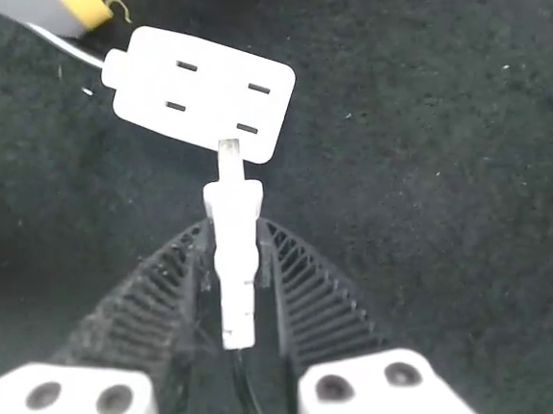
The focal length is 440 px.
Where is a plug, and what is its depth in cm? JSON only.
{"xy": [232, 206], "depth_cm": 12.1}
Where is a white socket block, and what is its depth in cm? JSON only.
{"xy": [202, 96], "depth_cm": 12.8}
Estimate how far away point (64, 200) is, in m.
0.146
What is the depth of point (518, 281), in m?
0.152
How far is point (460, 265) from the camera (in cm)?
15.1
